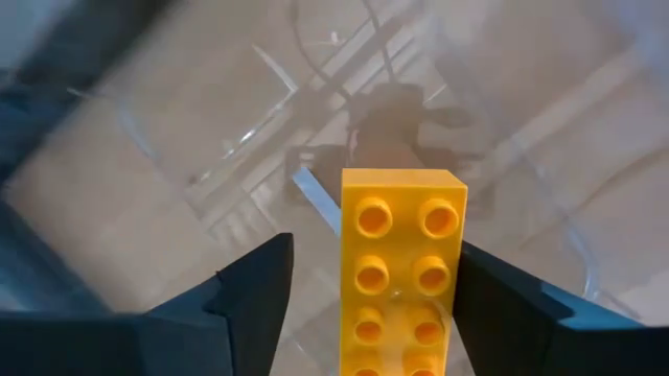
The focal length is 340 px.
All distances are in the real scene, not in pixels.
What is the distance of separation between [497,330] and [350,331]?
1.49 inches

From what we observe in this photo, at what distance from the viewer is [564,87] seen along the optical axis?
6.07 inches

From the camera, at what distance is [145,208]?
0.19 metres

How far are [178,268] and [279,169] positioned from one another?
0.08 m

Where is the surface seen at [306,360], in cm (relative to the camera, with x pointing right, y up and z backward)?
(-1.8, -9.7, -19.1)

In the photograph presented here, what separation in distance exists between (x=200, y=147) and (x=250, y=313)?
13.2cm

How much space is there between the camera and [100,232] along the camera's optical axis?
0.19 m

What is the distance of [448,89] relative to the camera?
15.7 centimetres

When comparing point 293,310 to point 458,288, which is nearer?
point 458,288

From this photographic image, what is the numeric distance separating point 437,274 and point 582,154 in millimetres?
119

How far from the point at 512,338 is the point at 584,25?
0.495 feet

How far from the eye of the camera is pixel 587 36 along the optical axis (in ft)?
0.49

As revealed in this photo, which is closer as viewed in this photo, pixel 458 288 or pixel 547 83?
pixel 458 288

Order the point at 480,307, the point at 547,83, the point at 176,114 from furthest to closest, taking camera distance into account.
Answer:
the point at 176,114 > the point at 547,83 > the point at 480,307

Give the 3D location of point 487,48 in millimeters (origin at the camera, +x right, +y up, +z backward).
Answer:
(69, 65, -153)

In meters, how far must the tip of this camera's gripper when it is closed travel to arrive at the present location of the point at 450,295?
0.03

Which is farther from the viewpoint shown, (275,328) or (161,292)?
(161,292)

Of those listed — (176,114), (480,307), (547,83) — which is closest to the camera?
(480,307)

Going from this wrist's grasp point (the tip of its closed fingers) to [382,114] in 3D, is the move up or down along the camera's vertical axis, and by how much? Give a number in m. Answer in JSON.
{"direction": "up", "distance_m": 0.056}

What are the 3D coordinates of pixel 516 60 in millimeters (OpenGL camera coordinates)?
(82, 60, -154)

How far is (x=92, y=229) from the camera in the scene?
0.19m

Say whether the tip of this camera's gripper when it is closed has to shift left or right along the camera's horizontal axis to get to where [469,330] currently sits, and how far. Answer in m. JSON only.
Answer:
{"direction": "right", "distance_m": 0.024}

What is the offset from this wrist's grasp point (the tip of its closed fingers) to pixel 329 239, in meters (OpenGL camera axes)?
(-0.014, -0.006, -0.069)

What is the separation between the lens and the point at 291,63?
0.17 m

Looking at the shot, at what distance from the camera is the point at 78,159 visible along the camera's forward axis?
0.19 metres

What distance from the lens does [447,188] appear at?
8.3cm

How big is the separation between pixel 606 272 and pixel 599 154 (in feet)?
0.19
